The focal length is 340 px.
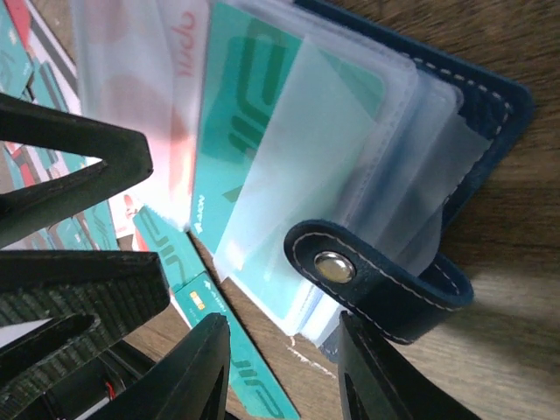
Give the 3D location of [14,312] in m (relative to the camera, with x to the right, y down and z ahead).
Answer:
(-0.046, 0.018, 0.059)

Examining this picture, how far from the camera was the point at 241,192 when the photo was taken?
10.8 centimetres

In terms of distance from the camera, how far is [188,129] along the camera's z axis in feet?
0.39

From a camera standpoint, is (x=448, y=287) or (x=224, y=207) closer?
(x=448, y=287)

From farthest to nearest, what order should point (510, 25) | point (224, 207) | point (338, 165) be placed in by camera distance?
point (224, 207) → point (338, 165) → point (510, 25)

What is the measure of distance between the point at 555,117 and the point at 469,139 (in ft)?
0.05

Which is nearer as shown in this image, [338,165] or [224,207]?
[338,165]

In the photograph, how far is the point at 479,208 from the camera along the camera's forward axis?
0.247ft

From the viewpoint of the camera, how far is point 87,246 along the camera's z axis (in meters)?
0.32

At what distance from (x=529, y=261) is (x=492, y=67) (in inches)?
1.62

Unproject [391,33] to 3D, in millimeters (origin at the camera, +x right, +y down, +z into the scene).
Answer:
(24, -38, 73)

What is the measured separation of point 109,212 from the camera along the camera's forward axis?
0.24m

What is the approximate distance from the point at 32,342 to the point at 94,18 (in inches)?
4.30

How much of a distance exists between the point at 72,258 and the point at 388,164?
67 millimetres

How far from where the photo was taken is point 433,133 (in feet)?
0.22

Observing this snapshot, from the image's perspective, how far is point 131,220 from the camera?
21.6cm

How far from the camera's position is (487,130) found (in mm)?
65

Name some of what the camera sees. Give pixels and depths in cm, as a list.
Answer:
- open navy-blue folding card holder [490, 101]: 6.4 cm
